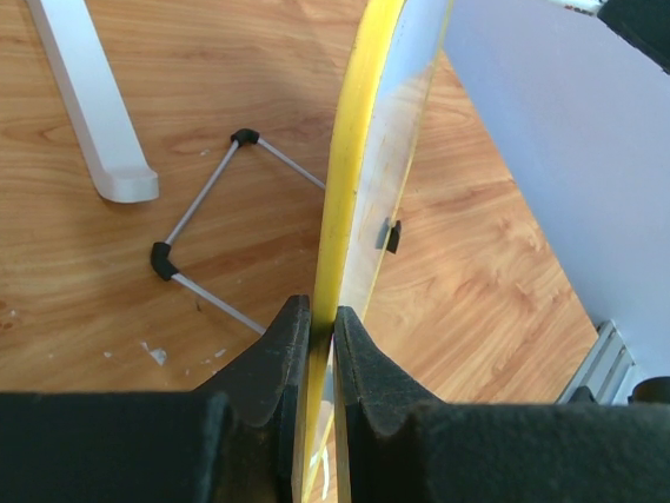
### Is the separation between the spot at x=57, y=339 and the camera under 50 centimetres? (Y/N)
Y.

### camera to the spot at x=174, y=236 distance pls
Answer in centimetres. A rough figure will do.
33 centimetres.

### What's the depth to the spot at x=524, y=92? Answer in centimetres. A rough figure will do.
78 centimetres.

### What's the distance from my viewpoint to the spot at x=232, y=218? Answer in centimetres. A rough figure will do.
37 centimetres.

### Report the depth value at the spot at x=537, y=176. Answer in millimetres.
799 millimetres.

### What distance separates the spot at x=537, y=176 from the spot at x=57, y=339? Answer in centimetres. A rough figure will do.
73 centimetres.

